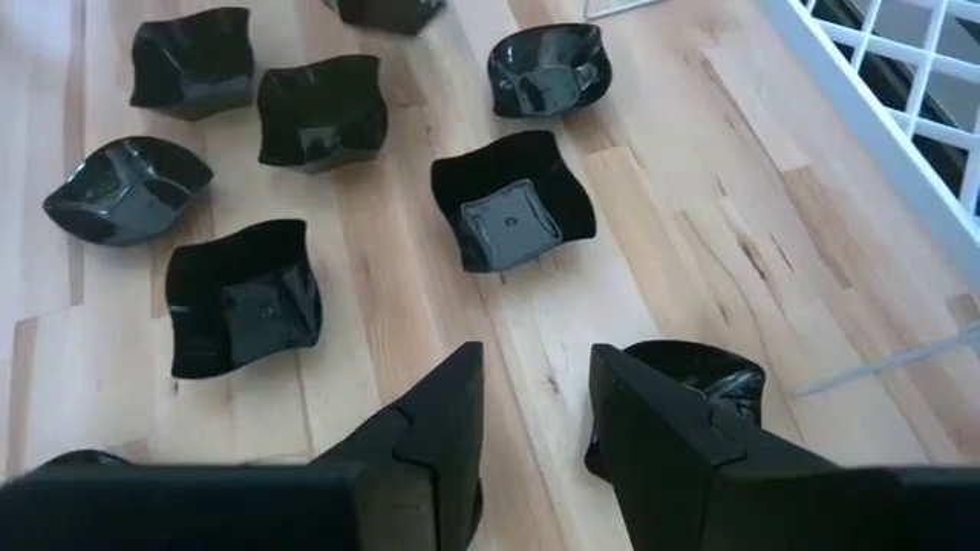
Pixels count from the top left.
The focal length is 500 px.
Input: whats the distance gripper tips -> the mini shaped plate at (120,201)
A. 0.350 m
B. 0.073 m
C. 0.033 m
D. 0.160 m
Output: A
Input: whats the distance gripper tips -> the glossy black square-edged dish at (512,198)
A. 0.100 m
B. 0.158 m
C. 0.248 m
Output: C
